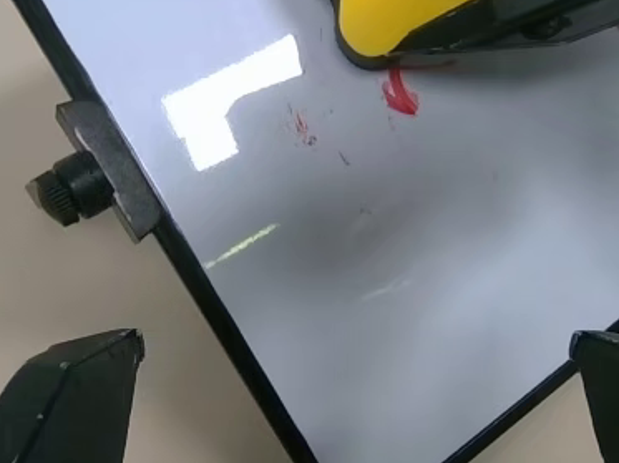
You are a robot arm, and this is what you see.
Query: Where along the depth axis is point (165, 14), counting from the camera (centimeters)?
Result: Approx. 14 cm.
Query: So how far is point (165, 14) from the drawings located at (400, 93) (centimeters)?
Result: Approx. 6 cm.
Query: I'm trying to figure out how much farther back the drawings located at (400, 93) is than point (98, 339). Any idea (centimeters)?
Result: Approx. 6 cm.
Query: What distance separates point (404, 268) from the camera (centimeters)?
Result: Approx. 16 cm.
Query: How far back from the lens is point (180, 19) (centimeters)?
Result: Approx. 15 cm.
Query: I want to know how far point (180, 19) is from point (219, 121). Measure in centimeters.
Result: Approx. 2 cm.
